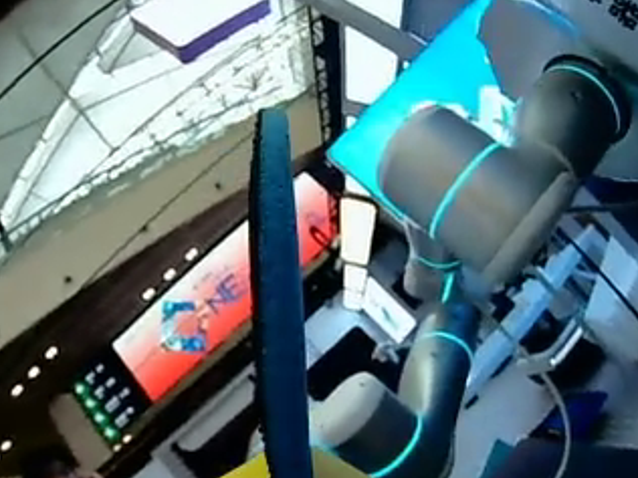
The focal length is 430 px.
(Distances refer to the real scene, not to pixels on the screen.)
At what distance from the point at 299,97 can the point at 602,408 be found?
218.22 inches

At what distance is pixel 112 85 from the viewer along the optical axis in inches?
176.14

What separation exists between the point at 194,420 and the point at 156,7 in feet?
21.106

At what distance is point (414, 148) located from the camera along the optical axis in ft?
1.271

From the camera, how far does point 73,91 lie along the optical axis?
13.490ft

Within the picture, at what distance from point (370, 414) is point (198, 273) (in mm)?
6611

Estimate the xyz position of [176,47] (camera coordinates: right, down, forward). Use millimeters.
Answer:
(-698, -981, 1916)

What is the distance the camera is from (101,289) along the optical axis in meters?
5.791

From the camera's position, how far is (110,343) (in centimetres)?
642.1

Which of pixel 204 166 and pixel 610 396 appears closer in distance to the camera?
pixel 610 396

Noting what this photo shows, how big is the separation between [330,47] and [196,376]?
5.377 metres

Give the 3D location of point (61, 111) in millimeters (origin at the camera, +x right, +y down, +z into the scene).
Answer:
(-2952, -1562, 4176)

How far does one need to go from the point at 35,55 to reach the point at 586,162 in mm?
4460

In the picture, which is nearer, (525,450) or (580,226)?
(525,450)

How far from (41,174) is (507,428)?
5640mm

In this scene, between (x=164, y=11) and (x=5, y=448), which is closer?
(x=164, y=11)

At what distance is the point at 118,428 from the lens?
6155 millimetres

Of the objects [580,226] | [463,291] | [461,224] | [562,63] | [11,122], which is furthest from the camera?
[11,122]

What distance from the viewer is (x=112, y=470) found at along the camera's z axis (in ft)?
19.916

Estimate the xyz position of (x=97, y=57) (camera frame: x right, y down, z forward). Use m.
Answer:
(-2.432, -2.111, 4.038)

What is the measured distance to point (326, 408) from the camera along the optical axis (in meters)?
0.473

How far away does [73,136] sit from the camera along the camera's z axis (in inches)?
178.78

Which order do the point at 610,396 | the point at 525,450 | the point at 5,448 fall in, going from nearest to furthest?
the point at 525,450 → the point at 610,396 → the point at 5,448
